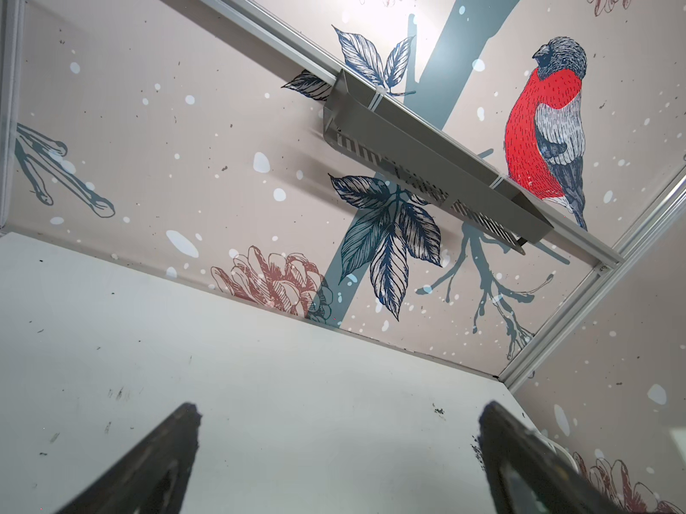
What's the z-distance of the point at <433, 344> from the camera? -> 785 mm
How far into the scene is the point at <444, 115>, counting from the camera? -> 533 mm
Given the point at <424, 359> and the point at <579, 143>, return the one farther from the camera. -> the point at <424, 359>
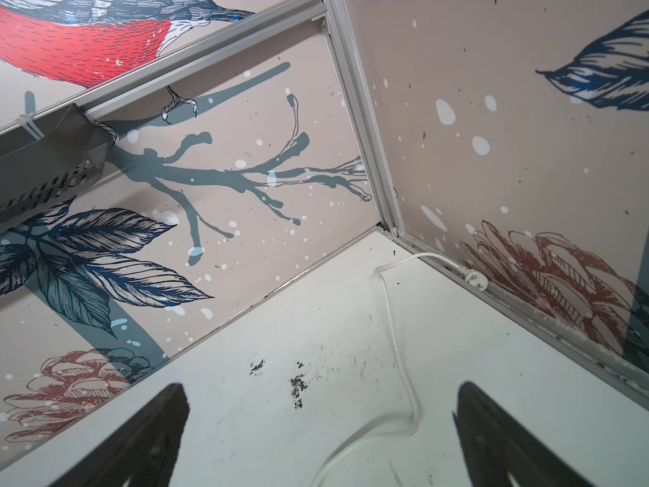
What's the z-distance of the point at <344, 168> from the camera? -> 589 mm
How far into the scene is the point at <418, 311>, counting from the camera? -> 417 mm
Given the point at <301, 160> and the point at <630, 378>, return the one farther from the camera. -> the point at <301, 160>
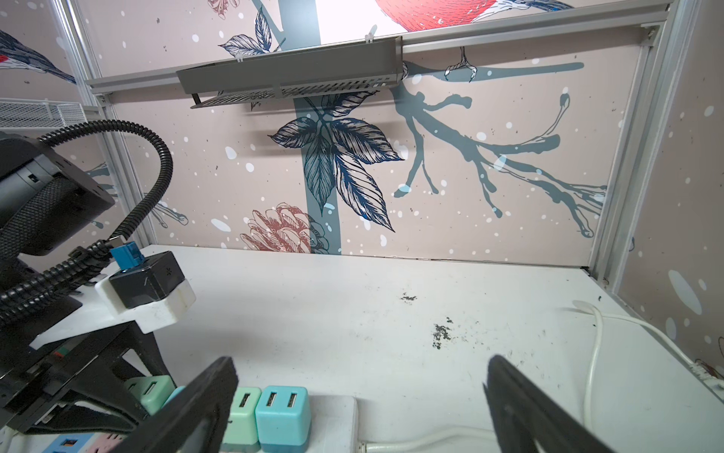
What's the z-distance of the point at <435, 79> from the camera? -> 511 mm
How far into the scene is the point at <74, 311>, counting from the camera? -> 181 mm
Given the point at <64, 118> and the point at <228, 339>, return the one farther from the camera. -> the point at <64, 118>
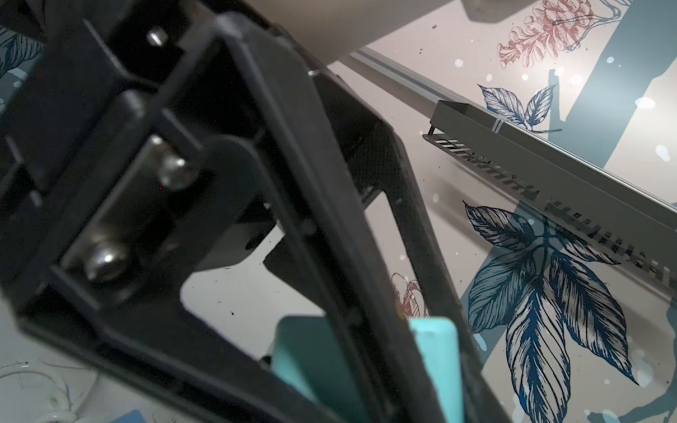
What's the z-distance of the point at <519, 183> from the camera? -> 483 mm
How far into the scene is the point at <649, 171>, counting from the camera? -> 528 mm
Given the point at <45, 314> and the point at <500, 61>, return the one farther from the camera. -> the point at <500, 61>
